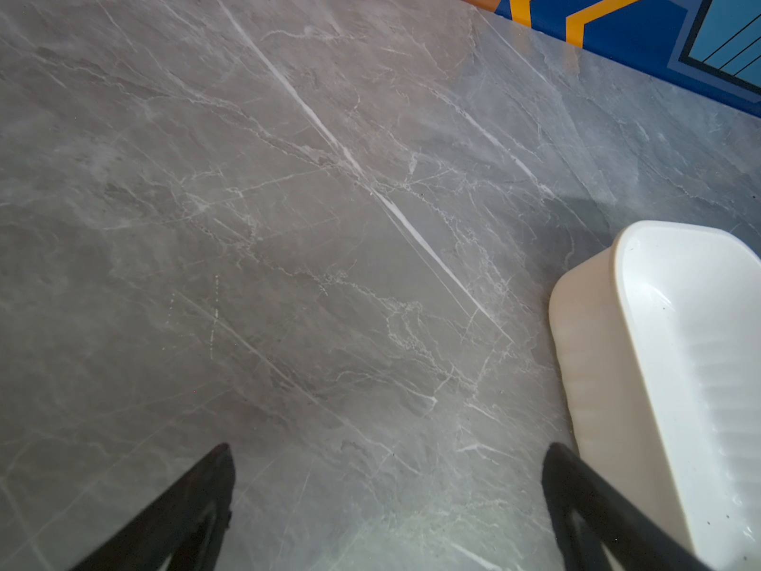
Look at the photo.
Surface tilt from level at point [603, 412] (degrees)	81°
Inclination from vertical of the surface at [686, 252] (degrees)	9°
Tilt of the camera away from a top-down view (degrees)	25°
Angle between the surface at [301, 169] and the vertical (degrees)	90°
